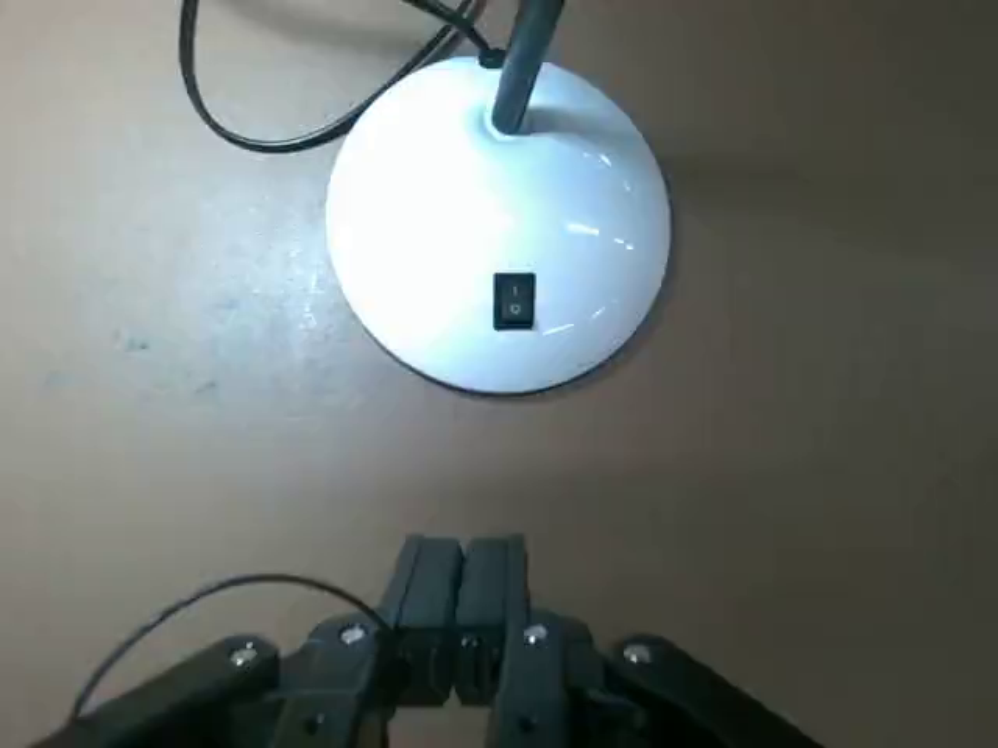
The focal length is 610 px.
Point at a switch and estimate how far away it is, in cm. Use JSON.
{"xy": [513, 301], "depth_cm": 22.0}
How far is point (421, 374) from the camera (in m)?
0.24
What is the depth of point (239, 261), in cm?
23.9
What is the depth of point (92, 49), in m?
0.24
